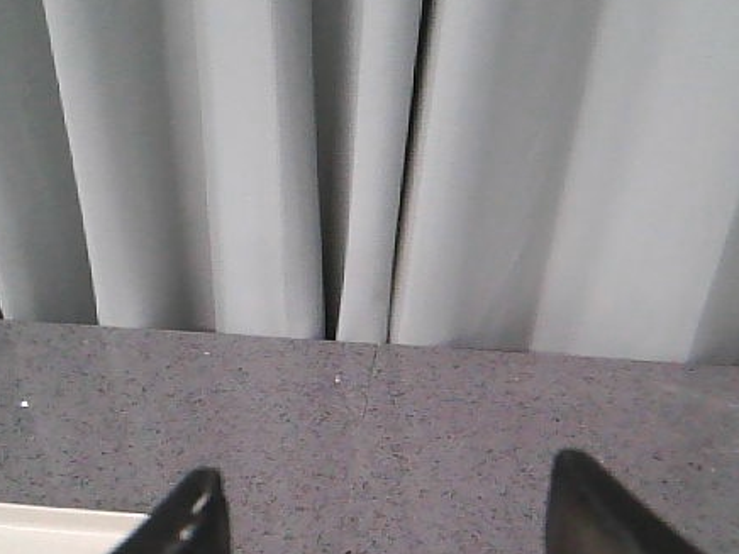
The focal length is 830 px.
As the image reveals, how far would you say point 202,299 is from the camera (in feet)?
2.323

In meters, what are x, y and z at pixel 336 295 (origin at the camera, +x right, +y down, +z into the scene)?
(-0.026, 0.015, 0.666)

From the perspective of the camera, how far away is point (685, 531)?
1.654 ft

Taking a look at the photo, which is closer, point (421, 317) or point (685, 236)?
point (685, 236)

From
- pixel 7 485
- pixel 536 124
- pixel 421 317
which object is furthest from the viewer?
pixel 421 317

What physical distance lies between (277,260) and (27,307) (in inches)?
9.14

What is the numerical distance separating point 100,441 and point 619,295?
1.307 feet

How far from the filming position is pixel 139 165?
2.076 ft

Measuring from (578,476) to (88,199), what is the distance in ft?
1.926

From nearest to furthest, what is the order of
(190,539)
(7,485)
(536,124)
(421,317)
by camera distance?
(190,539) → (7,485) → (536,124) → (421,317)

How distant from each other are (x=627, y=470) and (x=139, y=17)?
1.477 ft

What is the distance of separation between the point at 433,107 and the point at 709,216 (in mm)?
212

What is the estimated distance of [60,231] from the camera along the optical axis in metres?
0.690

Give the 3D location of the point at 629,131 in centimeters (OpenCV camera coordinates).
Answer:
(18.4, -10.3, 59.1)

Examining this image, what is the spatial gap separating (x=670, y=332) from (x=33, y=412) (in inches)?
18.80

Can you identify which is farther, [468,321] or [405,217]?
[468,321]

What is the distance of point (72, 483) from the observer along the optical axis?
1.761ft

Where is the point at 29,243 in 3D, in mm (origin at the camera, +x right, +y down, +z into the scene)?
(-276, -27, 687)

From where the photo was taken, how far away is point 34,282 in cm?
70.4

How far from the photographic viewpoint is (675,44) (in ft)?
1.812

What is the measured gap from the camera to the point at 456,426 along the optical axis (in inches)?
22.96

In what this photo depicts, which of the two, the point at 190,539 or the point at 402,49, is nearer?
the point at 190,539

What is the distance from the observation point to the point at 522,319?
27.19 inches
